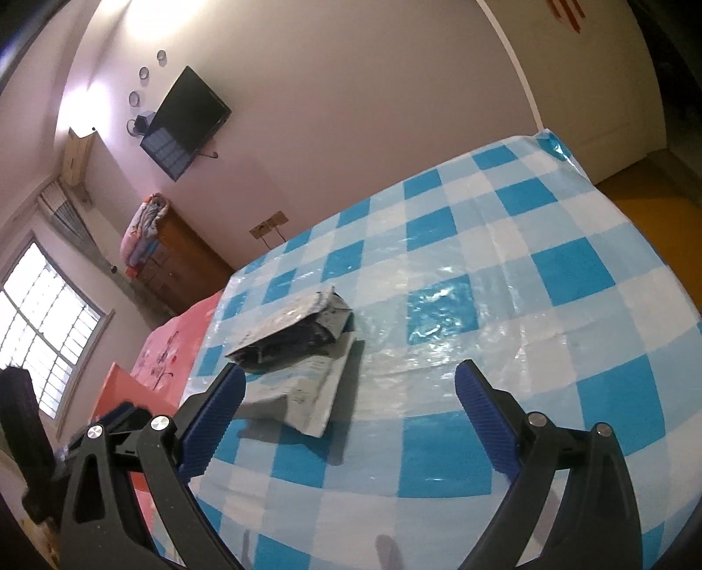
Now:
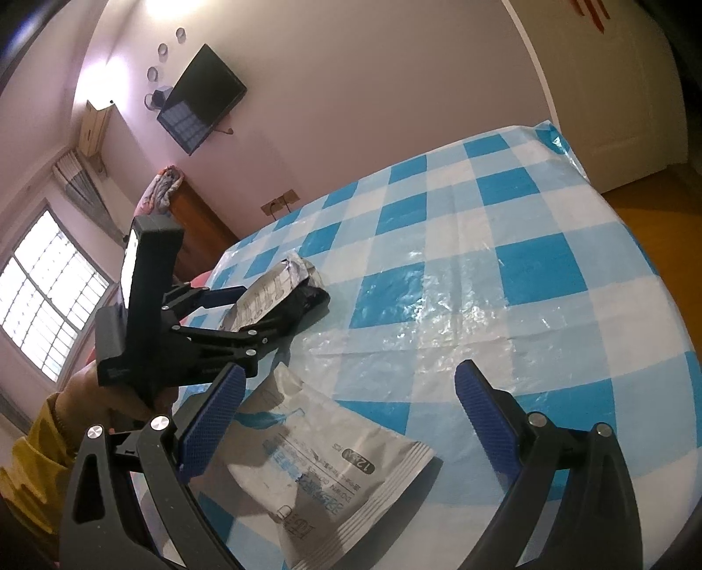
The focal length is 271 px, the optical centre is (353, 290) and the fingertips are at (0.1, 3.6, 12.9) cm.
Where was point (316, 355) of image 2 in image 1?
[375, 376]
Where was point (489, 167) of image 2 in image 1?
[504, 179]
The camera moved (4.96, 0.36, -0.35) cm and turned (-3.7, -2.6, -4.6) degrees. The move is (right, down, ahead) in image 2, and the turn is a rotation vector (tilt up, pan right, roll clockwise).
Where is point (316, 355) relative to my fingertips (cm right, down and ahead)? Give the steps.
Same point in image 1: (375, 376)
Lens distortion: small
Without the rotation = (375, 376) rotated by (3.7, 2.6, 4.6) degrees = (381, 359)
Shift in x = 381 - 316 = 65 px
Pixels from centre = 381 - 353 = 28 px
Depth = (focal length * move right - pixels from centre * move ahead) / shift = (271 * 4.96 - 28 * (-0.35)) / 65 = (1344.16 - (-9.8)) / 65 = 1353.96 / 65 = 20.8 cm
Right of the camera = (x - centre x) * depth / focal length = (316 - 353) * 20.8 / 271 = -2.8 cm
Down from the camera = (y - centre y) * depth / focal length = (355 - 290) * 20.8 / 271 = 5.0 cm
From the fingertips = (right, down, depth) - fingertips = (-2.8, 5.0, 20.8) - (0.1, 3.6, 12.9) = (-2.9, 1.4, 7.9) cm
Between the fingers? no
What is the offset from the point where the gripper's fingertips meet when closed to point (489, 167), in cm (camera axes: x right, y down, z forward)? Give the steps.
Same point in image 1: (504, 179)
Lens distortion: too large to triangulate
Depth ≈ 24.8 cm
Right of the camera ≈ 15.0 cm
Down from the camera ≈ -13.5 cm
From the fingertips = (right, down, depth) - fingertips = (15.0, -13.5, 24.8) - (0.1, 3.6, 12.9) = (14.9, -17.1, 11.9) cm
Between the fingers? no
